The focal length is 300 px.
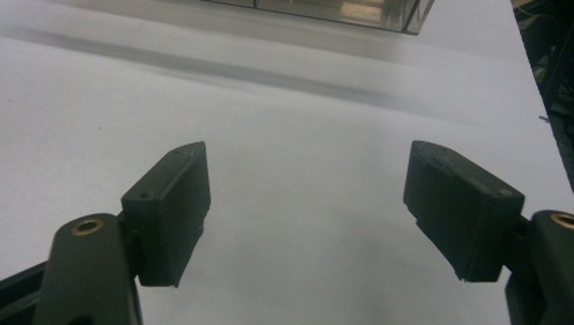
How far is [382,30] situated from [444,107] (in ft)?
0.239

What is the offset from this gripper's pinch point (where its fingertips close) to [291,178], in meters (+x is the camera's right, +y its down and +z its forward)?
(-0.006, 0.001, 0.022)

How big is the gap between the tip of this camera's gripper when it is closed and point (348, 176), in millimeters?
31

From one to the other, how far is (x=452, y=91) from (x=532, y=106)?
1.77 inches

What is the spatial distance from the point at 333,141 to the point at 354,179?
2.3cm

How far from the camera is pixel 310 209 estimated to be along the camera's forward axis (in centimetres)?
12.7

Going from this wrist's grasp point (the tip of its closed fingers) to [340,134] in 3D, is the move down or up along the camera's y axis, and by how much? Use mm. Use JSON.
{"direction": "up", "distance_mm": 20}

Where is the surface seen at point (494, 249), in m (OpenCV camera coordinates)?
(0.051, 0.022, 0.072)

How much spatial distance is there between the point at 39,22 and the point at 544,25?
4.823ft

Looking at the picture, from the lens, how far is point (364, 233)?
0.400ft

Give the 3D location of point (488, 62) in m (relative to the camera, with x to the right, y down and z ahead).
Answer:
(0.129, -0.063, 0.187)

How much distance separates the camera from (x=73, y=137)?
0.141m

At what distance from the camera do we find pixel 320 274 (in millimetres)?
112

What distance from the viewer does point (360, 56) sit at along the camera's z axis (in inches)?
7.24

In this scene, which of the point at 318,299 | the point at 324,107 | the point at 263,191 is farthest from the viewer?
the point at 324,107

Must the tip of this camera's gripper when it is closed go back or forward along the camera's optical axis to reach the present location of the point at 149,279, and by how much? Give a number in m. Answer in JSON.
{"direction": "back", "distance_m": 0.041}

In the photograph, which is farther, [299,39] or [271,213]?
[299,39]

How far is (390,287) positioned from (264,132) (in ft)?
0.290

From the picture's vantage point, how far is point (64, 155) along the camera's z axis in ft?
0.442

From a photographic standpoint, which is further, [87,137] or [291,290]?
[87,137]

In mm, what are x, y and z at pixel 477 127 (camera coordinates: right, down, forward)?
(102, -18, 156)

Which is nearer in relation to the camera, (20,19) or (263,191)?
(263,191)

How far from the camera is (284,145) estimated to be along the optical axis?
0.144 meters

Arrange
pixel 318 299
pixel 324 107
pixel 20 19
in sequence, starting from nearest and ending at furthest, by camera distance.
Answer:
pixel 318 299 < pixel 324 107 < pixel 20 19

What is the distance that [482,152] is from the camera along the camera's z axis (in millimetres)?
147

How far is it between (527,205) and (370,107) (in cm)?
8.3

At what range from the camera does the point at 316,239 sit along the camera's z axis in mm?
120
